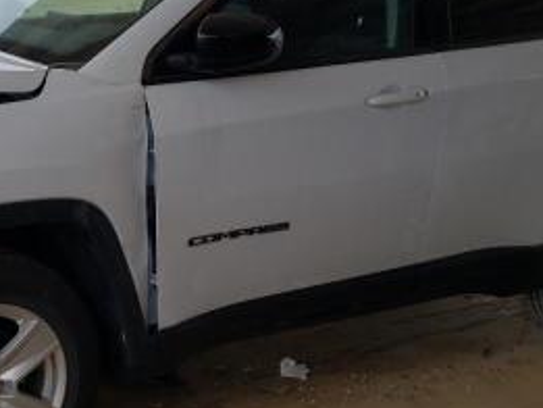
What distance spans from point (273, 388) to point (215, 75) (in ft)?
4.94

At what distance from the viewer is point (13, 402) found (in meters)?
3.16

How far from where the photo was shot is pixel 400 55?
390 centimetres

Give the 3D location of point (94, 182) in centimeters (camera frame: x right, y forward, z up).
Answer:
(-52, 312, 6)

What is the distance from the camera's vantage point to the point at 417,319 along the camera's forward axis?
525 centimetres

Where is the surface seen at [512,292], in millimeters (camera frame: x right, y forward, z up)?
(974, 4532, -359)

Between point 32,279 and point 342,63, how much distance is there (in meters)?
1.33

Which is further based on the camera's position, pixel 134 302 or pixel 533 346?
pixel 533 346

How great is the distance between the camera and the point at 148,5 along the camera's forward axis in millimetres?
3387

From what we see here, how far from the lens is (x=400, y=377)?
456 centimetres

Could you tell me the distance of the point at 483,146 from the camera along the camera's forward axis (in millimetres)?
4126

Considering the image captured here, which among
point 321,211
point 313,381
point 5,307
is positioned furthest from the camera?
point 313,381

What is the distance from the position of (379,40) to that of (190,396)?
153cm

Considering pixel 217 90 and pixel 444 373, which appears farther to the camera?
pixel 444 373

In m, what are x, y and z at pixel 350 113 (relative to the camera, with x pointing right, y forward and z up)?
(0.26, 3.69, 0.31)

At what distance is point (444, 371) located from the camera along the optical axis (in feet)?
15.3

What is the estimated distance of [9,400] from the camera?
3.15 meters

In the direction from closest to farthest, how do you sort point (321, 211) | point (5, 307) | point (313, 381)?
point (5, 307)
point (321, 211)
point (313, 381)

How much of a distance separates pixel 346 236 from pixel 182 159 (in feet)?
2.56

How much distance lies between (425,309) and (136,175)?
8.33ft

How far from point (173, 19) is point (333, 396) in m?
1.75

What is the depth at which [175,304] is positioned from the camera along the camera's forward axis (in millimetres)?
3382
